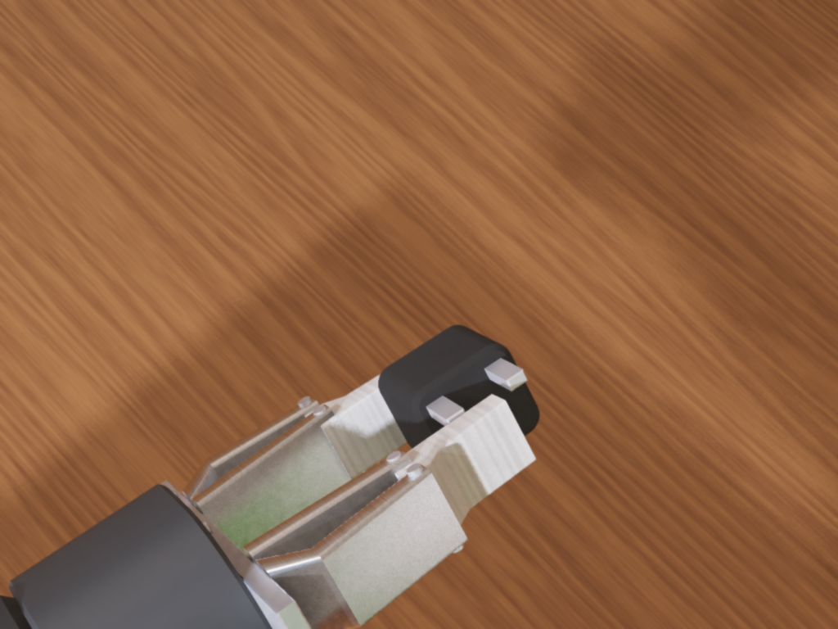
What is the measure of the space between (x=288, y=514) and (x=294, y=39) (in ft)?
4.090

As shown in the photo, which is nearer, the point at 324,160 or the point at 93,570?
the point at 93,570

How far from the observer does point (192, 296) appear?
5.334 feet

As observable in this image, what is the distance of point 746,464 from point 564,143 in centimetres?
36.9

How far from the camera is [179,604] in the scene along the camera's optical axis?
1.585 ft

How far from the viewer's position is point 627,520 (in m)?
1.522

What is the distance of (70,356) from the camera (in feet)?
5.250

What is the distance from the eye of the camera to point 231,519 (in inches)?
21.59

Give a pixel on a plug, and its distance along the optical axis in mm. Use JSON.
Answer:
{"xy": [453, 383], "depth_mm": 535}

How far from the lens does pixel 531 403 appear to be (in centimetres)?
54.6

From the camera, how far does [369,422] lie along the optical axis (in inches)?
22.26

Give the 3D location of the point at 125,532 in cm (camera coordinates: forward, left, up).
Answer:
(50.7, 8.6, -6.4)

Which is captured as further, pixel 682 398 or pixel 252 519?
pixel 682 398

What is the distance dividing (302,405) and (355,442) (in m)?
0.024

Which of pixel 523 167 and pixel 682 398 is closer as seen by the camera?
pixel 682 398

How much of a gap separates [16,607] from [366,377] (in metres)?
1.091

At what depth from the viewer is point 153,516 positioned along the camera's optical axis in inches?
20.01

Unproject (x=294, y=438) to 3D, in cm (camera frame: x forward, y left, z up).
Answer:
(55.6, 4.0, -4.0)
